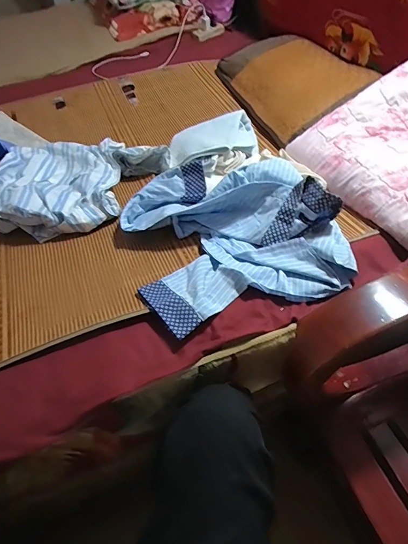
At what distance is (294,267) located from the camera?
614 millimetres

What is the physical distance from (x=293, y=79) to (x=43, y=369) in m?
0.981

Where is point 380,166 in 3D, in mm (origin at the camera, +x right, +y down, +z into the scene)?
(344, -203, 701)

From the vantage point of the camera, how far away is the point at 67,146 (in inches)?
36.30

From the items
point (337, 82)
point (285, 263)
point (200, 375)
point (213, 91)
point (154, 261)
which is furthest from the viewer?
point (213, 91)

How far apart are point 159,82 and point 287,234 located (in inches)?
32.58

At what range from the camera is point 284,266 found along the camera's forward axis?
618 millimetres

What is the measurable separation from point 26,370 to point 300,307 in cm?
44.1

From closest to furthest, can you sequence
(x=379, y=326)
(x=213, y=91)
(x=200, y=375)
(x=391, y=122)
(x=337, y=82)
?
(x=379, y=326) < (x=200, y=375) < (x=391, y=122) < (x=337, y=82) < (x=213, y=91)

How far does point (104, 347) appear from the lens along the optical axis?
553 mm

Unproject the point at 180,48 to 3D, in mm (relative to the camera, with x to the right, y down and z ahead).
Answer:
(-92, -882, 1452)

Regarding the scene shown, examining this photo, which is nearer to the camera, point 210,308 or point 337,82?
point 210,308

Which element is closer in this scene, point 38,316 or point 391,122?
point 38,316

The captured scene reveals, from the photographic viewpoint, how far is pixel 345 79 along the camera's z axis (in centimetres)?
99.3

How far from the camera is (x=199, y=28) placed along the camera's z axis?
1.484 meters

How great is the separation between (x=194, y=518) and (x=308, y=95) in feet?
3.331

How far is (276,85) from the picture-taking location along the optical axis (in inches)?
40.53

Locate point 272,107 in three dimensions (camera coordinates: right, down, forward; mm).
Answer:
(192, -454, 1010)

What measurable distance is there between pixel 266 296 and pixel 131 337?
23.2cm

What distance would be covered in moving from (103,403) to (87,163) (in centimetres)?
58.2

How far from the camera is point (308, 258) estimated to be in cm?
61.2

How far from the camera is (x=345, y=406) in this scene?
0.587 m

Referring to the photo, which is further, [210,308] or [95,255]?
[95,255]
